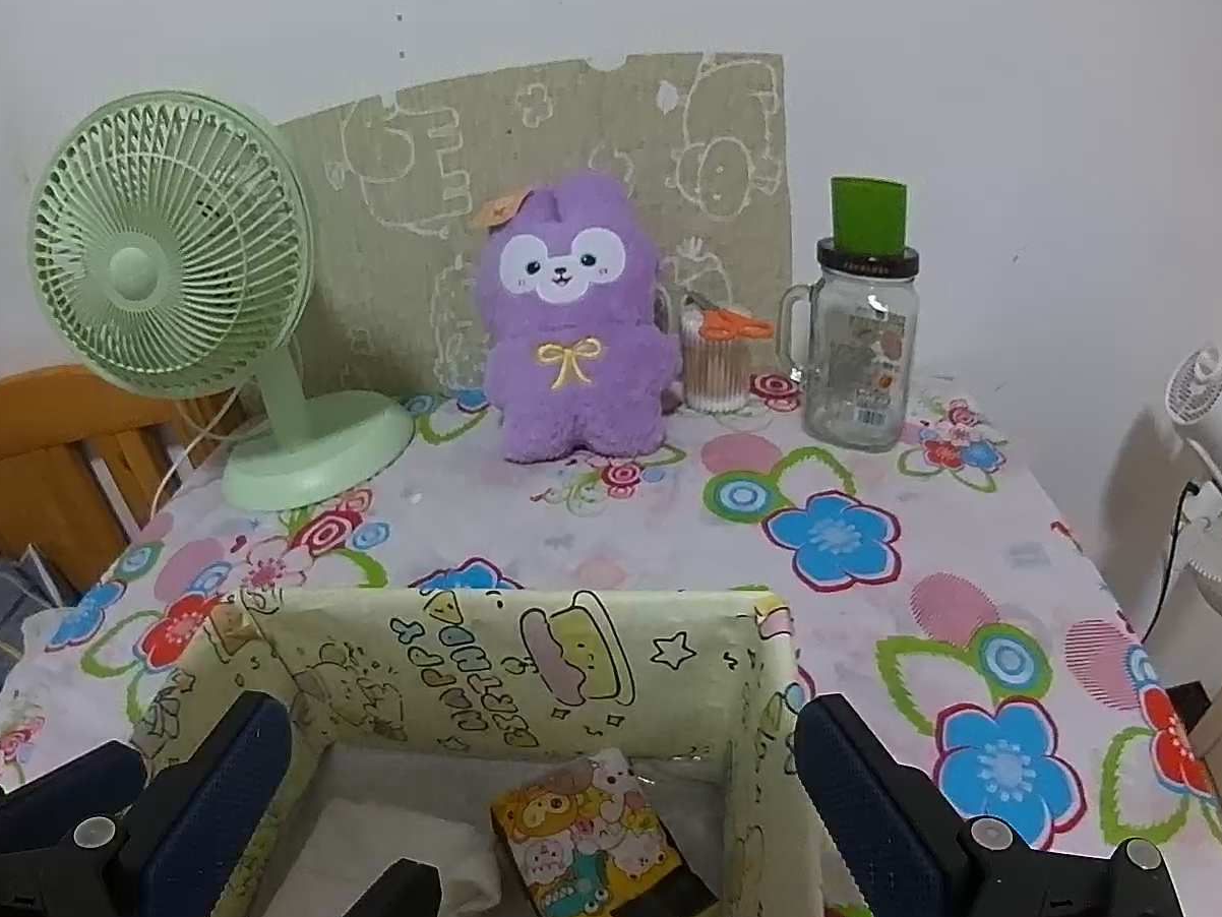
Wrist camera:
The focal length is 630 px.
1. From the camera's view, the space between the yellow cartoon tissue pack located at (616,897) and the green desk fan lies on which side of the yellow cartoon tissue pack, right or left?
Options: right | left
left
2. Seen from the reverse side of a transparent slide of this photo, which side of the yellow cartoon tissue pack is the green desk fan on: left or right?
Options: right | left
right
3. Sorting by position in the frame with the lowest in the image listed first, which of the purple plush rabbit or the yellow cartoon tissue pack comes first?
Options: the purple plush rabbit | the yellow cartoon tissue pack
the yellow cartoon tissue pack
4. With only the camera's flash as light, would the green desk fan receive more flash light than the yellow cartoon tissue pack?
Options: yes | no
no
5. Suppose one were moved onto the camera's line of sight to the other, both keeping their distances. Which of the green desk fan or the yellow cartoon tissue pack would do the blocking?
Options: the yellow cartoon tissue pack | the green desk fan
the yellow cartoon tissue pack
